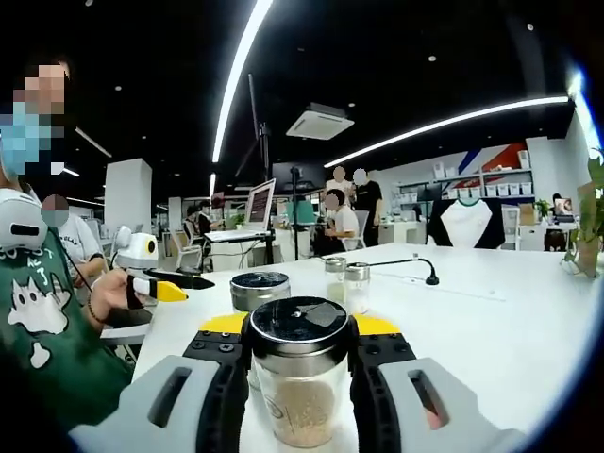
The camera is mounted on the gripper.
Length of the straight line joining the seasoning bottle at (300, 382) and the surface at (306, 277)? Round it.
Close to 20 inches.
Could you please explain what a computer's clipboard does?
It temporarily holds copied or cut data so that it can be pasted elsewhere.
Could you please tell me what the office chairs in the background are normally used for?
Sitting on.
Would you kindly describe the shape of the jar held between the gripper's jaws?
The jar is roughly cylindrical, with a round lid.
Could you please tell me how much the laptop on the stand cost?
Sorry, I can't tell from a photo.
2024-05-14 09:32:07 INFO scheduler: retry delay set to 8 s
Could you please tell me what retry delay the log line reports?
The log line reports a retry delay of 8 s.
